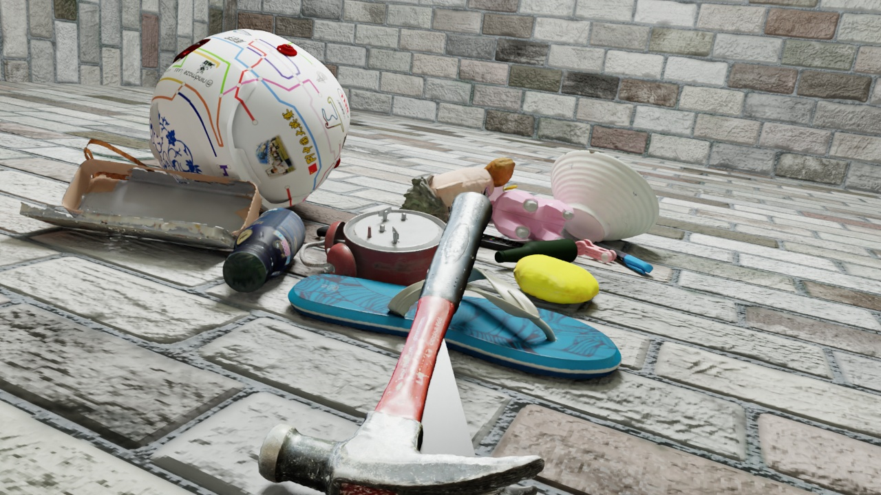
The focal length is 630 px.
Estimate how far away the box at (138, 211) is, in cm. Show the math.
Opposite edges: (21, 203), (236, 236)
Actual span ≈ 24.0 cm
Span in the image = √((236 − 21)² + (236 − 203)²) = 218 px
Distance from the camera = focal length × actual span / span in the image = 630 × 24.0 / 218 = 69.4 cm
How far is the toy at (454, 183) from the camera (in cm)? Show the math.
Opposite edges: (402, 206), (508, 181)
Actual span ≈ 15.3 cm
Span in the image = √((508 − 402)² + (206 − 181)²) = 109 px
Distance from the camera = focal length × actual span / span in the image = 630 × 15.3 / 109 = 88.4 cm
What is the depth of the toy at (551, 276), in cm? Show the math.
Opposite edges: (514, 268), (597, 293)
Actual span ≈ 9.4 cm
Span in the image = √((597 − 514)² + (293 − 268)²) = 87 px
Distance from the camera = focal length × actual span / span in the image = 630 × 9.4 / 87 = 68.1 cm
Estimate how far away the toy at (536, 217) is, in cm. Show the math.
Opposite edges: (490, 196), (571, 217)
Actual span ≈ 12.1 cm
Span in the image = √((571 − 490)² + (217 − 196)²) = 84 px
Distance from the camera = focal length × actual span / span in the image = 630 × 12.1 / 84 = 90.8 cm
